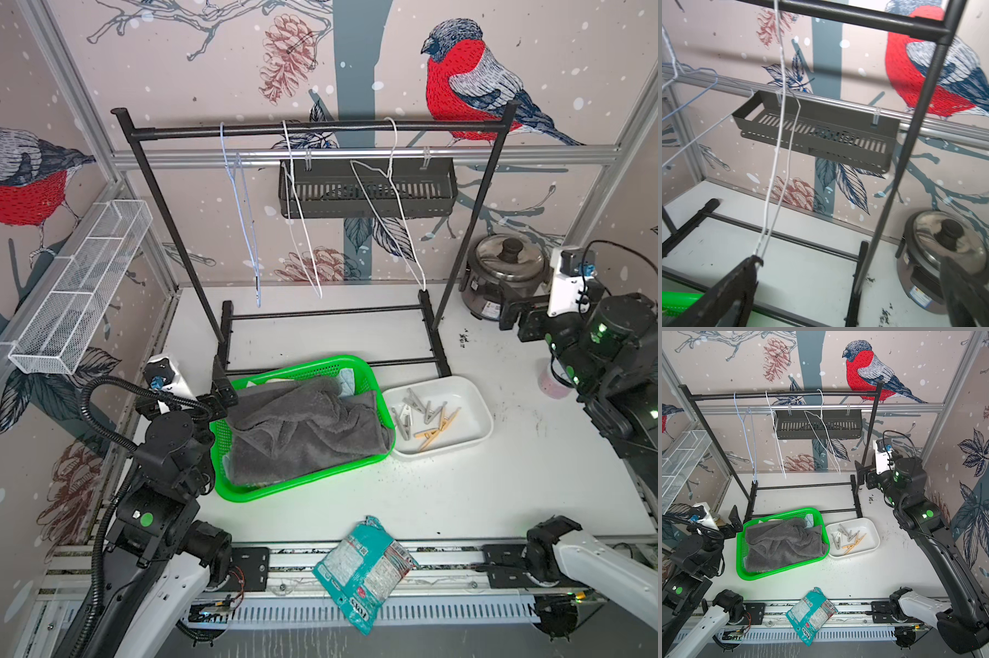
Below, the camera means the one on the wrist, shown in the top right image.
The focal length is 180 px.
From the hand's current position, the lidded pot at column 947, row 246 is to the right.
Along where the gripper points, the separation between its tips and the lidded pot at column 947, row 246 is 24.5 cm.
